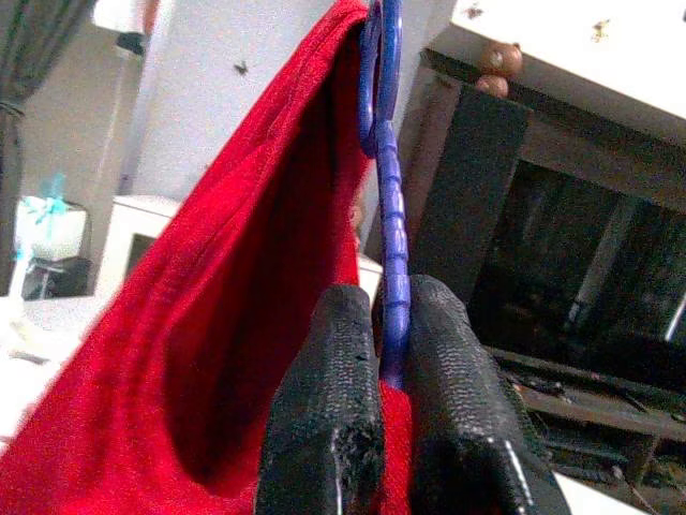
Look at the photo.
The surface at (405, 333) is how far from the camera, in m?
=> 0.080 m.
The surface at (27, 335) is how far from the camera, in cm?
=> 54.2 cm.
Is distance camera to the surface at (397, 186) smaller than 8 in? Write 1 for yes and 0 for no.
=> 1
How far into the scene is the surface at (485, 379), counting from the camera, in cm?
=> 6.2 cm.
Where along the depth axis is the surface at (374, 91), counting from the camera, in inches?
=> 5.2 in.
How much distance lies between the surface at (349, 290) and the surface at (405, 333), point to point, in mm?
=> 14 mm.
